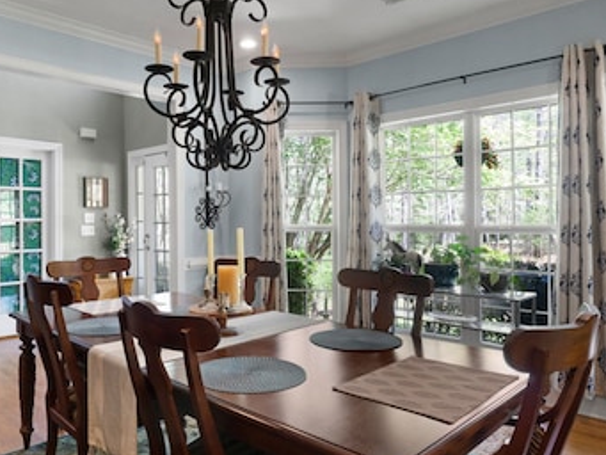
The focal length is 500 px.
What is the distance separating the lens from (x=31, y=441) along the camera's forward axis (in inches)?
105

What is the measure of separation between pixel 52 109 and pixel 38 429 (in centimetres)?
382

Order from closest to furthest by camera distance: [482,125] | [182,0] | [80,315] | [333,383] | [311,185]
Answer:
[333,383] → [80,315] → [182,0] → [482,125] → [311,185]

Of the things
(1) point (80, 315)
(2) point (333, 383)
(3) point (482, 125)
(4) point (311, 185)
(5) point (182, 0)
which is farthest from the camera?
(4) point (311, 185)

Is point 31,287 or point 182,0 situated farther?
point 182,0

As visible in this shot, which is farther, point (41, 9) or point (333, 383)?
point (41, 9)

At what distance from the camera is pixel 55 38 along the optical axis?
11.3ft

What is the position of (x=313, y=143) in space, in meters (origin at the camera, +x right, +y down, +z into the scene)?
(0.07, -0.77, 4.61)

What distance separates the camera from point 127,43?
12.7ft

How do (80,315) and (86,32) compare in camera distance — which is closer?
(80,315)

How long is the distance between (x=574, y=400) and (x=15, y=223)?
17.8 ft

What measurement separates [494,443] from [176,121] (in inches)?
97.3

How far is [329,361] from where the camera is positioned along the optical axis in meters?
1.85

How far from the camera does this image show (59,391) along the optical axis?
81.1 inches

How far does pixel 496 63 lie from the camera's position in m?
3.75

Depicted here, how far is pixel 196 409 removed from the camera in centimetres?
127

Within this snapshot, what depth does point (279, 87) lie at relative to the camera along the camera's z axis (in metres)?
2.17

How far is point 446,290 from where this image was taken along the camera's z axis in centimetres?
375

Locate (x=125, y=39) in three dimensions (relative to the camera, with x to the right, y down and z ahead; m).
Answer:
(-1.43, -1.49, 3.84)

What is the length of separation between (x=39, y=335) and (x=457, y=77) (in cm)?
333

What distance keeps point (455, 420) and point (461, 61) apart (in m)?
3.21

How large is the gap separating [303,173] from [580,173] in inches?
85.2

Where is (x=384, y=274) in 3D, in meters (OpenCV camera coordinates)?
(0.38, 0.23, 2.47)
